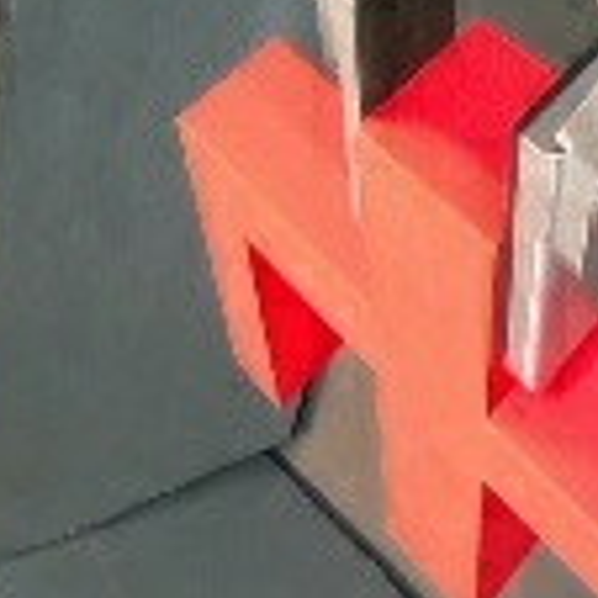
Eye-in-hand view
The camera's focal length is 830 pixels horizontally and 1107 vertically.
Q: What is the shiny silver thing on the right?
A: It looks like a reflective metallic piece with a straight-edged, boxy shape, but its exact identity is unclear.
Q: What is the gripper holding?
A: Nothing that can be clearly seen.
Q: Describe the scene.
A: A blocky, orange-red angular structure fills the middle and right of a blurry close-up. Shiny silver pieces sit beside it on the right and near the top. Smooth grey surfaces with dark seams lie to the left and below.
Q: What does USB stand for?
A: Universal Serial Bus
Q: how far away is the point seen at (x=82, y=553) from point (x=383, y=113)
A: 45.1 centimeters
Q: Point (x=267, y=203) is how far from point (x=410, y=145)?
A: 5.0 centimeters
Q: Camera-wise, point (x=383, y=113) or the point seen at (x=82, y=553), which is closer?
A: point (x=383, y=113)
